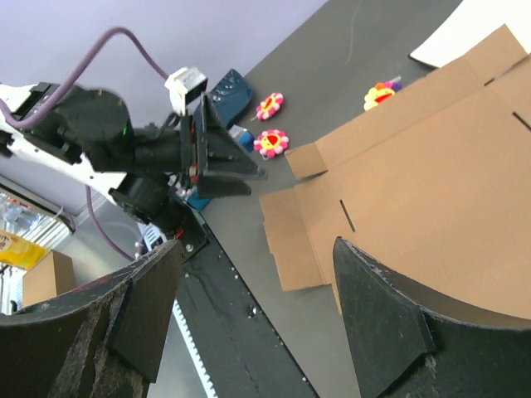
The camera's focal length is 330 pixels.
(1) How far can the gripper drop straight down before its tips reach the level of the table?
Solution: I'd estimate 0.311 m.
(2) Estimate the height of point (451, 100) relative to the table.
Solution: It's 0.024 m up.
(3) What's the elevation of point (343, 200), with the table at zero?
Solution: Its height is 0.000 m.
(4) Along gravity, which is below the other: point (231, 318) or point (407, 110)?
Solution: Point (231, 318) is lower.
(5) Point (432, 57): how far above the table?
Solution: Its height is 0.021 m.
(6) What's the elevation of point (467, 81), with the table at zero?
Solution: Its height is 0.037 m.
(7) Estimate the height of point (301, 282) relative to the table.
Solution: It's 0.020 m up.
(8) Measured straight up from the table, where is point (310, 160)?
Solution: Its height is 0.021 m.
